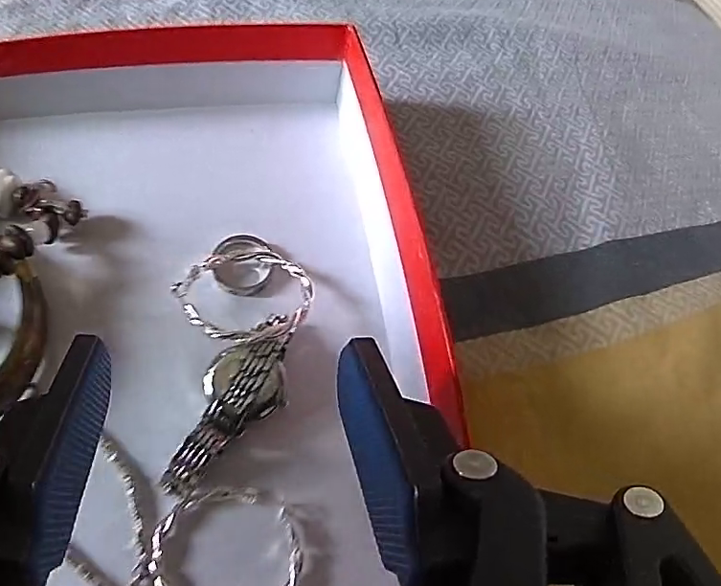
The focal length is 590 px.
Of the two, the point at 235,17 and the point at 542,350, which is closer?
the point at 542,350

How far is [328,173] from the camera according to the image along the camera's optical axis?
0.21 m

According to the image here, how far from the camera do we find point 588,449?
17.0 cm

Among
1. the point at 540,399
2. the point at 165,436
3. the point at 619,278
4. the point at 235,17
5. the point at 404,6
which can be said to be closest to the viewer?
the point at 165,436

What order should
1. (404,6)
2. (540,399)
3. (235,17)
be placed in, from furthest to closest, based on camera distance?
(404,6), (235,17), (540,399)

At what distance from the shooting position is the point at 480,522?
0.239ft

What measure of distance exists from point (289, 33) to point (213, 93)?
0.123 ft

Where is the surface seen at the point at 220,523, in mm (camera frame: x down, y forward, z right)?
(63, 148, -34)

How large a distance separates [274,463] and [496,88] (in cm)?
18.2

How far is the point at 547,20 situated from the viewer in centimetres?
28.6

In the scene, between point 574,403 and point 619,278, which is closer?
point 574,403

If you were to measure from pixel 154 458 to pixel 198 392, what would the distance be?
0.02 metres

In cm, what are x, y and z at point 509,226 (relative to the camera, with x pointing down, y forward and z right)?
(-2.2, 20.8, 5.4)

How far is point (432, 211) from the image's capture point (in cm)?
20.7

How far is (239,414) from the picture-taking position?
157 mm

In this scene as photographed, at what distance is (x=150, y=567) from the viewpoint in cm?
13.7

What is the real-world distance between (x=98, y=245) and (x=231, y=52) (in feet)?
0.28

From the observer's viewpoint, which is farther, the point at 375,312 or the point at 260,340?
the point at 375,312

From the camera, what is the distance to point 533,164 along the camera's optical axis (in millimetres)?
225

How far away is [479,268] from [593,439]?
69 mm

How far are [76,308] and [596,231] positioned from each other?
7.28 inches

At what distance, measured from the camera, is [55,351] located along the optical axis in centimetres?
15.8

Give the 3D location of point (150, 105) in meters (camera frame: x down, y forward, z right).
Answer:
(-0.070, 0.204, -0.078)
